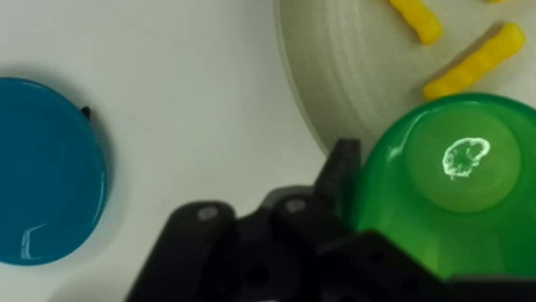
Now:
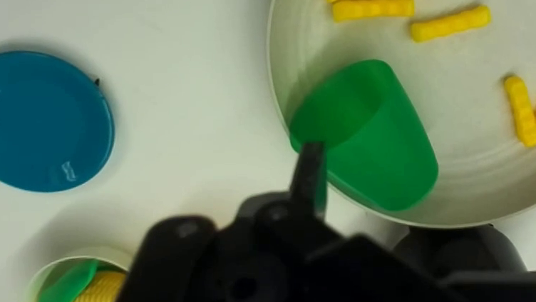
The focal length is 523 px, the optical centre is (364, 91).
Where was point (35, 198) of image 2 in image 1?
[23, 276]
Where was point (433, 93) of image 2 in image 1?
[532, 76]
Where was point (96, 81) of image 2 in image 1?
[84, 110]
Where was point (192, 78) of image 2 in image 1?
[199, 95]
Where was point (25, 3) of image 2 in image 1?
[3, 22]
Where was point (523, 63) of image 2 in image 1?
out of view
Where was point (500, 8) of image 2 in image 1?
out of view
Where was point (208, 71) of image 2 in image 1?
[219, 82]
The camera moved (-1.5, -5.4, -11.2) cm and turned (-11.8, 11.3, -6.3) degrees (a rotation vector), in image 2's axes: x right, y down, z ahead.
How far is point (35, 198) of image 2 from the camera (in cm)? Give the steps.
Match in image 1: (23, 276)
Lens distortion: small
With the camera's turn undone = (23, 276) rotated by (11.8, -11.3, 6.3) degrees = (-142, 134)
Parallax in x = -142 - 35 = -177 px
Pixels from centre = -142 - 364 = -506 px
Depth = (focal length · move right - pixels from centre · move ahead) / parallax = (523 · (-1.5) - (-506) · (-11.2)) / (-177) = (-784.5 - 5667.2) / (-177) = -6451.7 / (-177) = 36.5 cm
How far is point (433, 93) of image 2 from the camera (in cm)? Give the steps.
Match in image 1: (532, 76)
Lens distortion: small
With the camera's turn undone = (532, 76) rotated by (11.8, -11.3, 6.3) degrees = (433, -18)
Parallax in y = -18 - 93 = -111 px
Pixels from centre = -18 - 91 = -109 px
Depth = (focal length · move down - pixels from centre · move ahead) / parallax = (523 · (-5.4) - (-109) · (-11.2)) / (-111) = (-2824.2 - 1220.8) / (-111) = -4045 / (-111) = 36.4 cm
